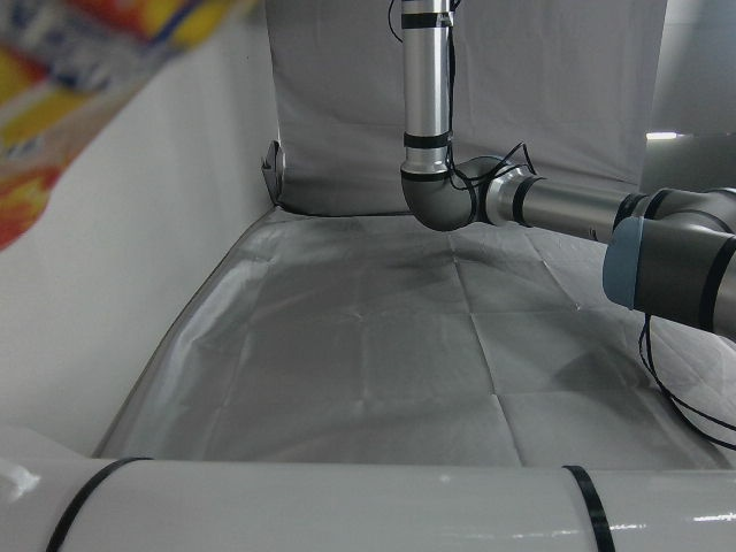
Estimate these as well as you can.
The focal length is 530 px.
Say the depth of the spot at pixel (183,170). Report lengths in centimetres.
about 83.1 centimetres
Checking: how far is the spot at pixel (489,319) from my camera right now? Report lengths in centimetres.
about 86.3 centimetres
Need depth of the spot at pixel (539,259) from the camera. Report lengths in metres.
about 1.062 metres
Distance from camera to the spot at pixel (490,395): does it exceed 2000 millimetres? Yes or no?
no
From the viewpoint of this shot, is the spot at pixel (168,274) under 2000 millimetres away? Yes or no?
yes
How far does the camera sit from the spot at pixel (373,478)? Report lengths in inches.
about 11.4 inches
